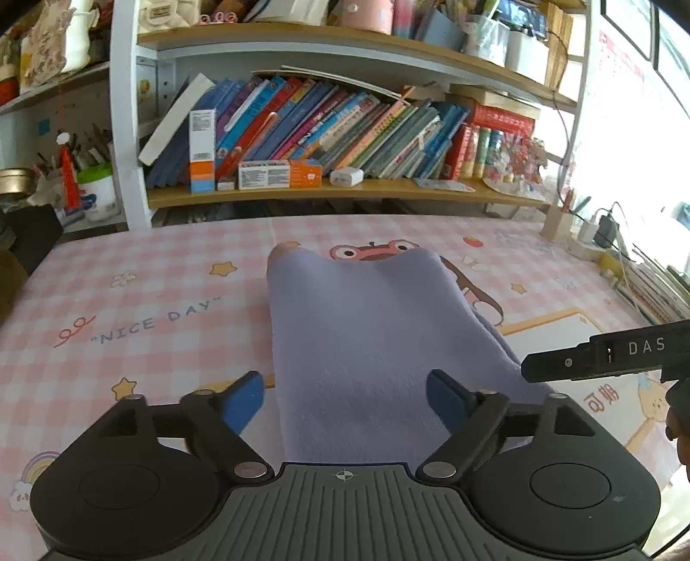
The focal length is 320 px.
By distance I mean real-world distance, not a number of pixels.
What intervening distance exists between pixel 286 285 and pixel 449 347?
0.469 ft

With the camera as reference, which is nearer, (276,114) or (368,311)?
(368,311)

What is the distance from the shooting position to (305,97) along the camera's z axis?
1.601ft

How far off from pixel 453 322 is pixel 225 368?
0.193 metres

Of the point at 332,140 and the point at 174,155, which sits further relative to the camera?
the point at 332,140

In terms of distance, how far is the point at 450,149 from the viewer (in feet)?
2.041

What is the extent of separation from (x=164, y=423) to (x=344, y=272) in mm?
235

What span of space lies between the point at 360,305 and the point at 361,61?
0.637 m

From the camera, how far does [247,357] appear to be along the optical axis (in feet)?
0.886

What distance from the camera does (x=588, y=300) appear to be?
40.6 cm

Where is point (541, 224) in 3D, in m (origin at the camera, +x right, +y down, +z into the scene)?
(0.474, -0.177, 0.661)

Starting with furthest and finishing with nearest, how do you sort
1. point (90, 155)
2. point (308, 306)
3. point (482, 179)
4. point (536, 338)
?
1. point (482, 179)
2. point (90, 155)
3. point (536, 338)
4. point (308, 306)

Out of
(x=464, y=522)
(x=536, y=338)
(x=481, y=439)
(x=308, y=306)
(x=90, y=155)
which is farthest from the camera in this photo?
(x=90, y=155)

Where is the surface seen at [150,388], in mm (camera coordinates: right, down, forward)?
(-165, 77, 228)

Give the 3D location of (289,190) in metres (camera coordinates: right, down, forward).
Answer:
(-0.096, -0.181, 0.522)

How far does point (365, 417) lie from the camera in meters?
0.192

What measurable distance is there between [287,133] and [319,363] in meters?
0.462

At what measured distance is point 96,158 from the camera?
0.465m

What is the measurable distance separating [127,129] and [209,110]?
13.5 centimetres

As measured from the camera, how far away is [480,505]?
4.7 cm

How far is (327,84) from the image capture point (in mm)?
481

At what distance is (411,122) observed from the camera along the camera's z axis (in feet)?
1.850

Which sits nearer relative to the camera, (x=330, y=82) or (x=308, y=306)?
(x=308, y=306)
